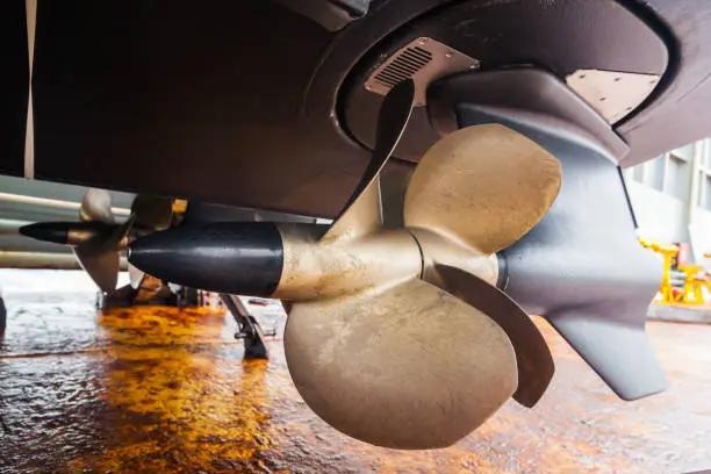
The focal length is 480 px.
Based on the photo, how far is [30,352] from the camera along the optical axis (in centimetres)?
188

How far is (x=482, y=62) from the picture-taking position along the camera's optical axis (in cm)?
99

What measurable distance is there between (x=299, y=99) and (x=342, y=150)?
35 cm

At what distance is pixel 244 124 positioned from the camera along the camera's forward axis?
1212mm

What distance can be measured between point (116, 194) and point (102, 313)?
1.17 metres

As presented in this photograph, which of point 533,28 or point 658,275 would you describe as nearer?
point 533,28

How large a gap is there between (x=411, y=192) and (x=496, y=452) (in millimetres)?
737

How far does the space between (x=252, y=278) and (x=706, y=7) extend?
0.88 m

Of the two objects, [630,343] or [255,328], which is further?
[255,328]

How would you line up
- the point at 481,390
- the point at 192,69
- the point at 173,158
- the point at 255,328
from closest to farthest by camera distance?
the point at 481,390, the point at 192,69, the point at 173,158, the point at 255,328

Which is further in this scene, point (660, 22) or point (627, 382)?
point (627, 382)

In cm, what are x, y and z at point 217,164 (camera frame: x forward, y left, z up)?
(145, 42, 22)

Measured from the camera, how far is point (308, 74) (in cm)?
100

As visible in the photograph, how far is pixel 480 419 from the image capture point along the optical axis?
0.79 m

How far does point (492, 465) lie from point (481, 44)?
957 mm

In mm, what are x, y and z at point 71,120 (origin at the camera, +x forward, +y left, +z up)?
(1159, 690, 283)

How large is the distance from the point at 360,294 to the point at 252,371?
118 centimetres

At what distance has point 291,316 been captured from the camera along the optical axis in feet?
2.64

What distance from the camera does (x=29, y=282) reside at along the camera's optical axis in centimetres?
447

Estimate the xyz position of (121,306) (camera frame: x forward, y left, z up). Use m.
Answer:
(3.20, 1.57, -0.46)

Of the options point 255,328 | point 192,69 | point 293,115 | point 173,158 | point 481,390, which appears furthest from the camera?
point 255,328

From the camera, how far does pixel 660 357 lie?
2980 mm

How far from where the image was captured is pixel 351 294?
2.69 feet
